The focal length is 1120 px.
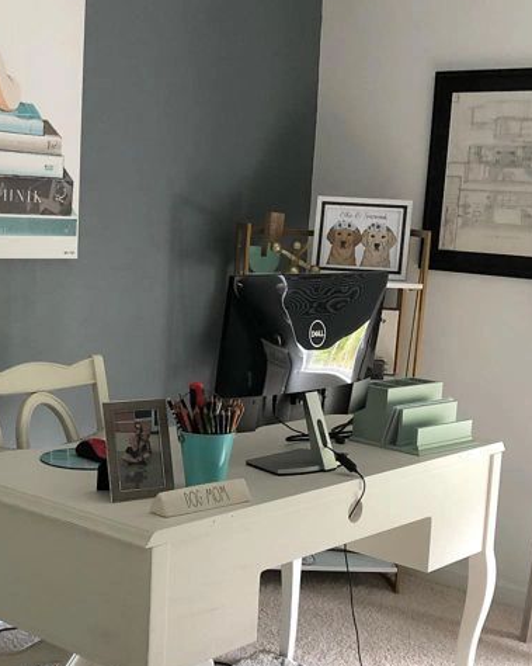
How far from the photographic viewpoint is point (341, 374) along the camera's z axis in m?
2.48

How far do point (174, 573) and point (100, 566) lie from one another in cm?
14

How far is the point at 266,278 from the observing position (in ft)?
7.47

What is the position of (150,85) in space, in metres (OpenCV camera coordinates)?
(-0.37, -0.80, 3.66)

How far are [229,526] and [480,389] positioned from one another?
2146 mm

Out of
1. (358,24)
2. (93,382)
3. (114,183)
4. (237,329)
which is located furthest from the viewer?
(358,24)

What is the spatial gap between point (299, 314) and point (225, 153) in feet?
5.73

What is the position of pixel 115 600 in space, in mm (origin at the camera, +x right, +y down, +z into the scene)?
(-262, 468, 1934)

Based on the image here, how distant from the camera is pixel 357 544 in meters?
2.89

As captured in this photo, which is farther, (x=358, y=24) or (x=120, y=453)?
(x=358, y=24)

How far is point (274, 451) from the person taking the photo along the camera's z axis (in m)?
2.54

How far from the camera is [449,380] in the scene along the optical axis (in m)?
4.07

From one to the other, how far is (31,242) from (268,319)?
4.12 feet

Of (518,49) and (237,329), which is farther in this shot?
(518,49)

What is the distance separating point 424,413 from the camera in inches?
104

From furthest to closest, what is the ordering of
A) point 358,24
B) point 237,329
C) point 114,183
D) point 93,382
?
1. point 358,24
2. point 114,183
3. point 93,382
4. point 237,329

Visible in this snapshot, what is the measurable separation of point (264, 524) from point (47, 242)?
154 cm

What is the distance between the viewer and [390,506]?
245 cm

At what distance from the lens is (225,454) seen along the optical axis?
2183mm

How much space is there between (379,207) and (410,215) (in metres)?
0.14

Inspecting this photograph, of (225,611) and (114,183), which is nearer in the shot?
(225,611)

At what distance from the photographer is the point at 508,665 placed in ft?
11.1

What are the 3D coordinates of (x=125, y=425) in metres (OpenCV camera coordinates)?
(-0.26, 0.17, 2.03)
